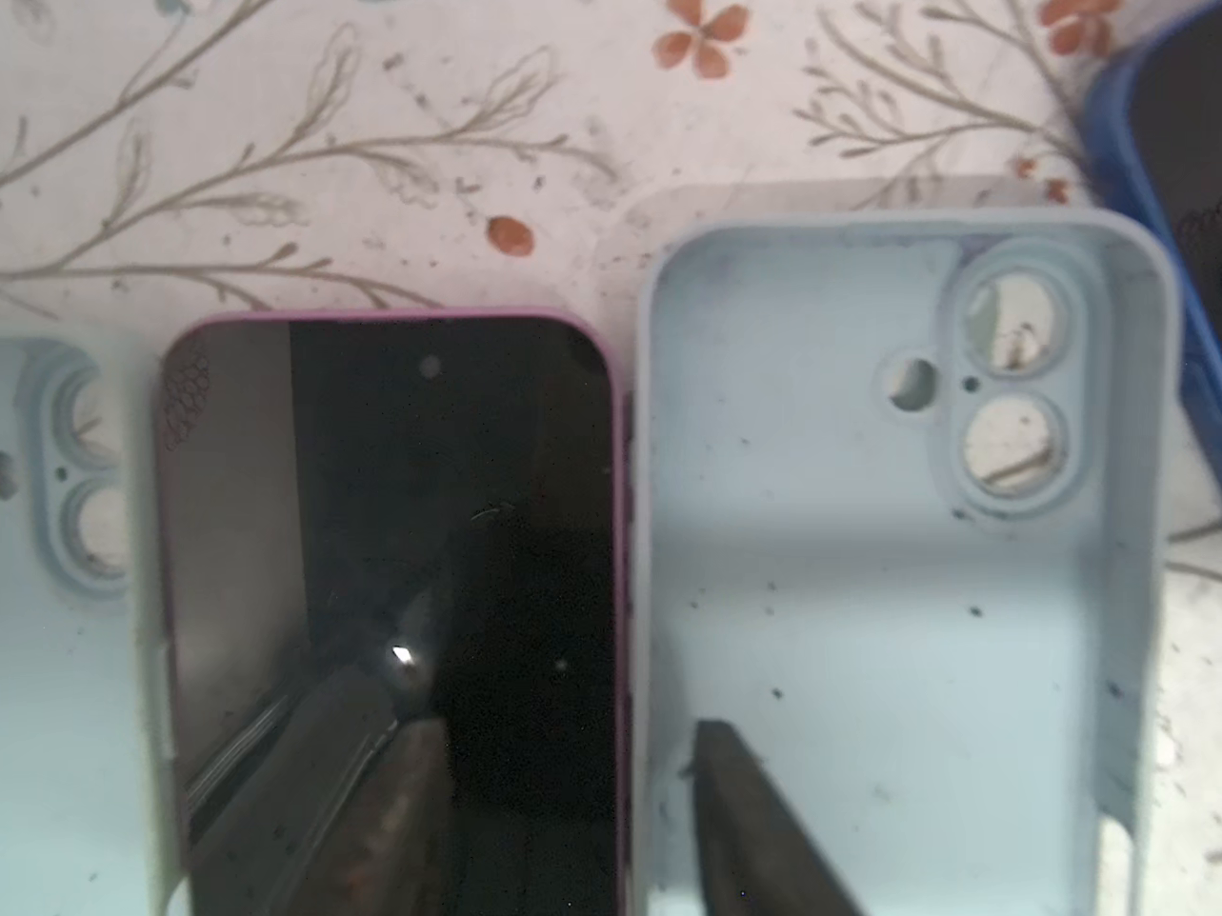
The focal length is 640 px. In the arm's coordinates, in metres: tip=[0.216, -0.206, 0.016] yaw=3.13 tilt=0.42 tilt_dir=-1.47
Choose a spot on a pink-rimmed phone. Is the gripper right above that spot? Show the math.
Pink-rimmed phone: at (390, 520)
Spot straight below the gripper: (564, 741)
Offset right in the image ≈ -0.027 m
Offset up in the image ≈ 0.033 m
Image right, in the arm's axes = (cos(yaw), sin(yaw)) = (cos(3.13), sin(3.13)) = (-1.000, 0.012)
Image up, in the arm's axes = (-sin(yaw), cos(yaw)) = (-0.012, -1.000)
Move = offset right × image right + offset up × image up = -0.027 × (-1.000, 0.012) + 0.033 × (-0.012, -1.000) = (0.027, -0.033) m
Target = tip + move = (0.216, -0.206) + (0.027, -0.033) = (0.243, -0.239) m
Length of the move = √(0.027² + (-0.033)²) = 0.043 m
Lined up (within 0.02 m)? 0.043 ≥ 0.02, so no
